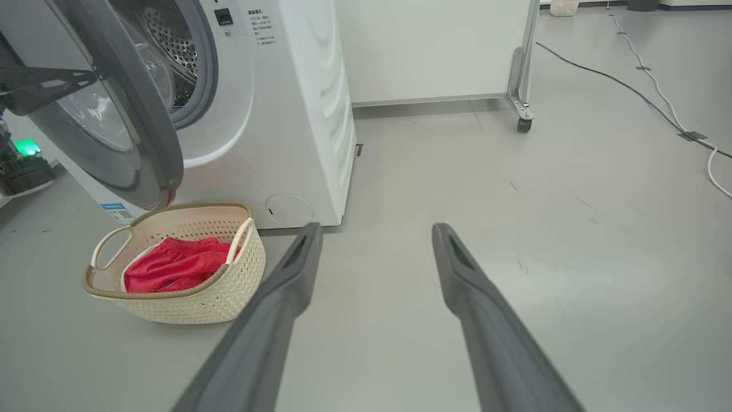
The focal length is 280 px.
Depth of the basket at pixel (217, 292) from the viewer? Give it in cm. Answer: 46.8 cm
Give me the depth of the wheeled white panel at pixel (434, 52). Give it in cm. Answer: 88.4 cm
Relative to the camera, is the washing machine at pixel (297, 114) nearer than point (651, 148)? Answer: yes
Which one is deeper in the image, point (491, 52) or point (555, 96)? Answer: point (555, 96)
